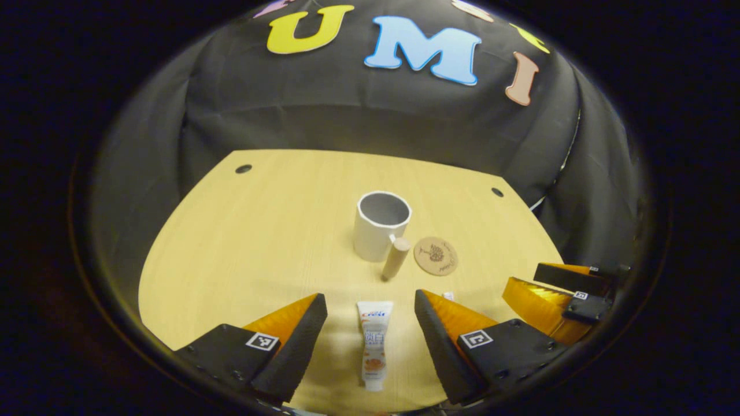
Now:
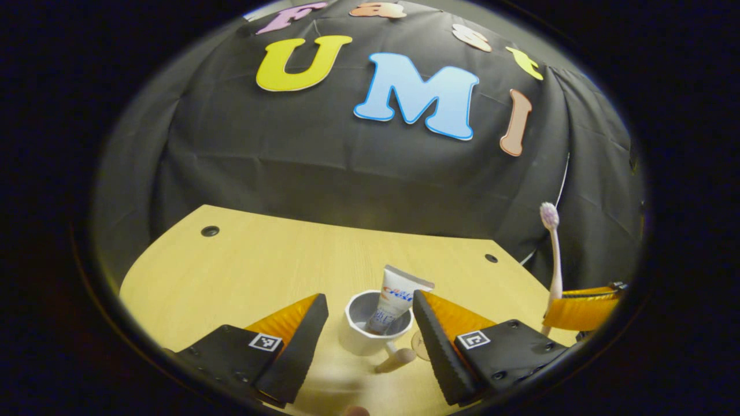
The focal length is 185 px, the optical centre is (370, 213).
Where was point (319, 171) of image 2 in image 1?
[338, 110]
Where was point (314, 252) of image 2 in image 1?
[336, 175]
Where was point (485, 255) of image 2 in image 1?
[492, 188]
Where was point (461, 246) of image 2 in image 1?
[468, 178]
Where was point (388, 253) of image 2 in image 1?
[400, 176]
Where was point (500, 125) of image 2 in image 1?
[505, 77]
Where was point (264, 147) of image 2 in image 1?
[285, 95]
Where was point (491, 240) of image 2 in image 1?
[500, 177]
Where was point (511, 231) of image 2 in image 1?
[520, 173]
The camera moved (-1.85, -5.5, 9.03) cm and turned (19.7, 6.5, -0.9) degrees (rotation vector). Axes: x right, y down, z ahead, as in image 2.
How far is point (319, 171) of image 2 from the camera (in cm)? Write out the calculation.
Same point in image 1: (338, 110)
Lens distortion: too large to triangulate
Depth ≈ 52.5 cm
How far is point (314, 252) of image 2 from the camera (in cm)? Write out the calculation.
Same point in image 1: (336, 175)
Lens distortion: too large to triangulate
Depth ≈ 41.8 cm
